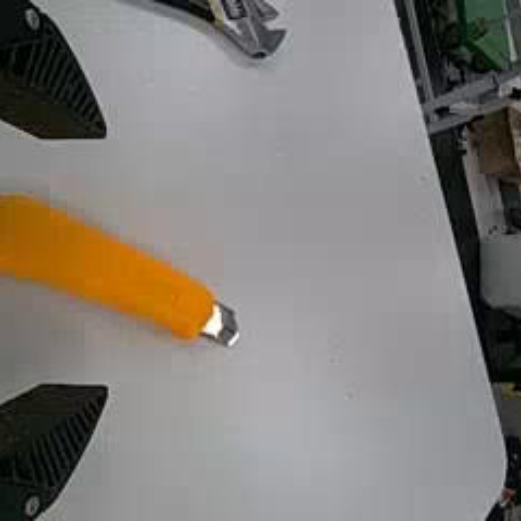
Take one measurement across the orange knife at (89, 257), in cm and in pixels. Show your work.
Physical size ≈ 3.2 cm
Endpoints: (77, 296), (99, 226)
Size in pixels = √((99 − 77)² + (296 − 226)²) = 73 px
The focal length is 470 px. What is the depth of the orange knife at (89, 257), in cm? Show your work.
Depth = focal length × physical size ÷ size in pixels = 470 × 3.2 ÷ 73 = 20.6 cm
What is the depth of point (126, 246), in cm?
21.8
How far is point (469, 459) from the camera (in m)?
0.439
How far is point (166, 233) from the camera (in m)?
0.251
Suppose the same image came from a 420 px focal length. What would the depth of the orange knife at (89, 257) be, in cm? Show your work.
Depth = focal length × physical size ÷ size in pixels = 420 × 3.2 ÷ 73 = 18.4 cm
